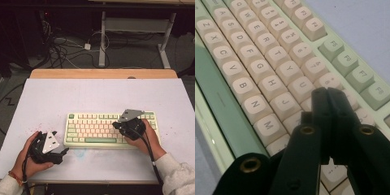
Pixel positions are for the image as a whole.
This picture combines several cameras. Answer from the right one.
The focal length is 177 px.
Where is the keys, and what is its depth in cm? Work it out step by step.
Location: (302, 87)
Opposite edges: (295, 80), (308, 97)
Apparent size = sqrt((308 - 295)^2 + (97 - 80)^2) = 21 px
True size ≈ 1.7 cm
Depth = focal length * true size / apparent size = 177 * 1.7 / 21 = 14.3 cm
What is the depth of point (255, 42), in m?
0.160
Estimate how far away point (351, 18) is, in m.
0.243
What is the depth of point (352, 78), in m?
0.143
